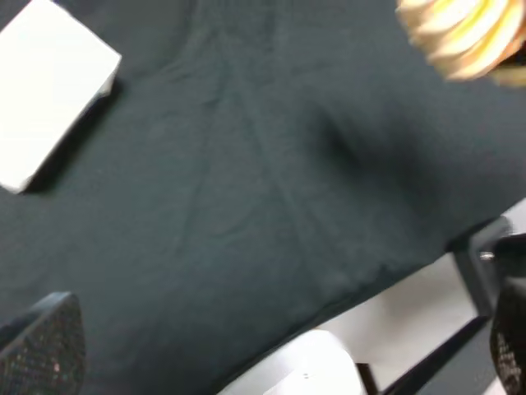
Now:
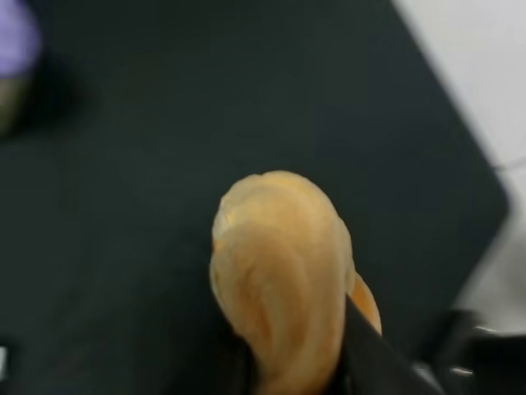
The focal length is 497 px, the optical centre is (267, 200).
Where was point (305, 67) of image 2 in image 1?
out of view
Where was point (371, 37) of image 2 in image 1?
out of view
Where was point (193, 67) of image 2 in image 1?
out of view
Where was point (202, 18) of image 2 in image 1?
out of view
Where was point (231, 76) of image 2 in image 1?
out of view
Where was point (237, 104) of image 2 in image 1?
out of view
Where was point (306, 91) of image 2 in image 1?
out of view
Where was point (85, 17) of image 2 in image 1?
out of view
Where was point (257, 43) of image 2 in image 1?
out of view
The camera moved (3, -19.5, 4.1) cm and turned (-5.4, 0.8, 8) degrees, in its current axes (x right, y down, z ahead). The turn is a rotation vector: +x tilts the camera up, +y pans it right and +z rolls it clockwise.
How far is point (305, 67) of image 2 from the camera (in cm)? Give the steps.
Same point in image 1: out of view, so can't triangulate
Depth ≈ 48.8 cm
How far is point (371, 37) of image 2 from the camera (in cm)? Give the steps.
Same point in image 1: out of view, so can't triangulate
Depth ≈ 56.3 cm
